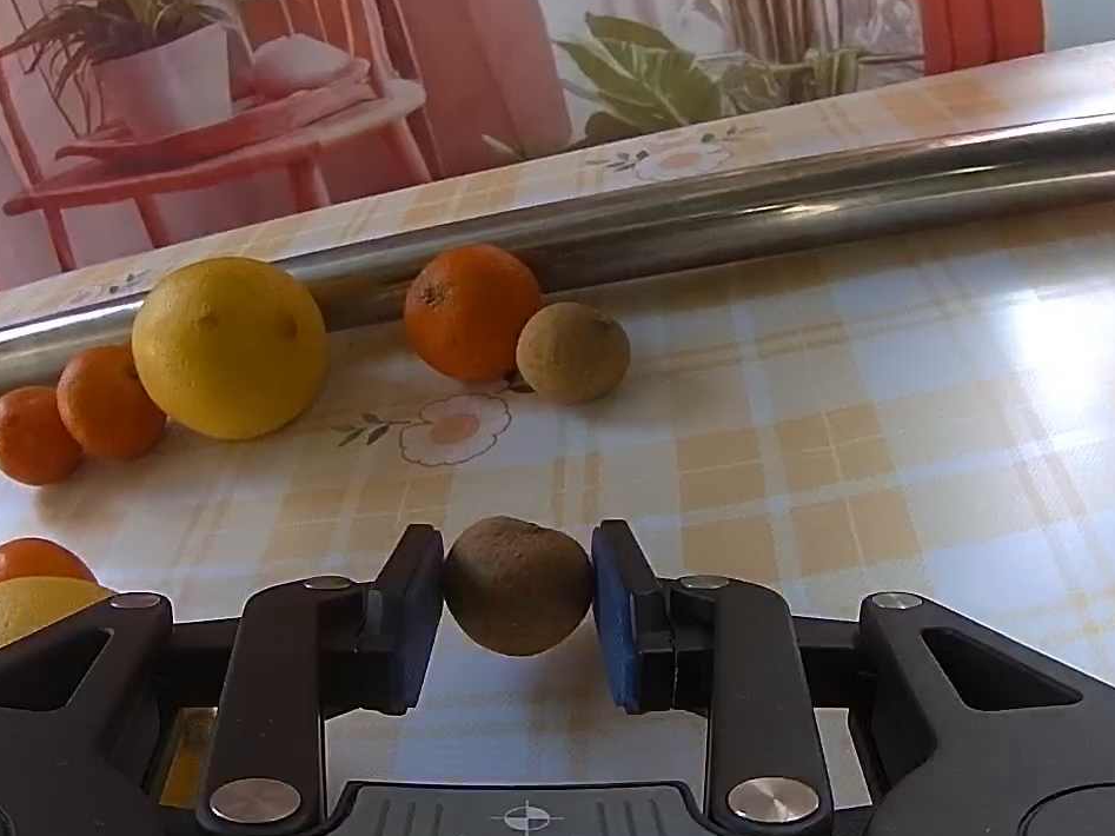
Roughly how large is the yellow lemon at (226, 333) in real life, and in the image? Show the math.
Physical size ≈ 5.3 cm
Edges: (208, 259), (253, 437)
Size in pixels = √((253 − 208)² + (437 − 259)²) = 184 px
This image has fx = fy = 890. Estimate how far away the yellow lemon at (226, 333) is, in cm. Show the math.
Depth = focal length × physical size / size in pixels = 890 × 5.3 / 184 = 25.6 cm
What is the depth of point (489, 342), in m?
0.238
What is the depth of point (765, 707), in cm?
7.1
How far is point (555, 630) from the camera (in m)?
0.130
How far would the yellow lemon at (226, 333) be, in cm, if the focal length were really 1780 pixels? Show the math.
Depth = focal length × physical size / size in pixels = 1780 × 5.3 / 184 = 51.3 cm
